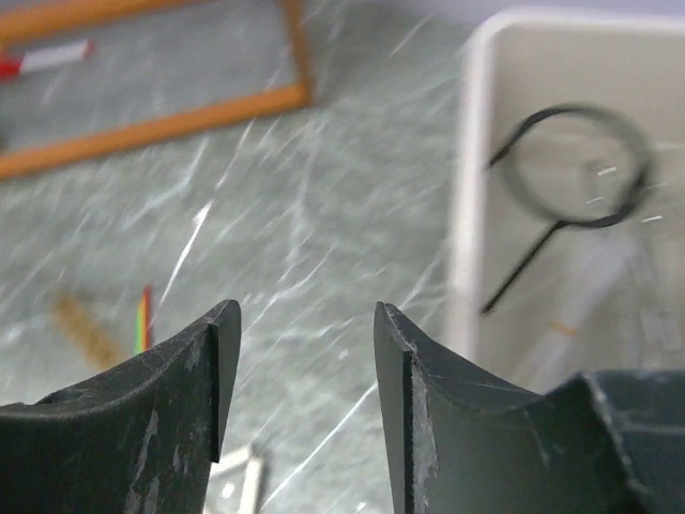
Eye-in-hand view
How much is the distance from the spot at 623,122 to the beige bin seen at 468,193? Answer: ~18.8 cm
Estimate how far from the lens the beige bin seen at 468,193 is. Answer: ~24.9 cm
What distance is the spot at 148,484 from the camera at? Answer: ~7.1 cm
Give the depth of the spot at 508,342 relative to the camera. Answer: ~36.4 cm
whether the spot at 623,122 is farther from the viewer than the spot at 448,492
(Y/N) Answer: Y
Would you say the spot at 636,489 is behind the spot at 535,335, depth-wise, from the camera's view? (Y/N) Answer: N
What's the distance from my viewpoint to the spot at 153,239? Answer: ~41.1 cm
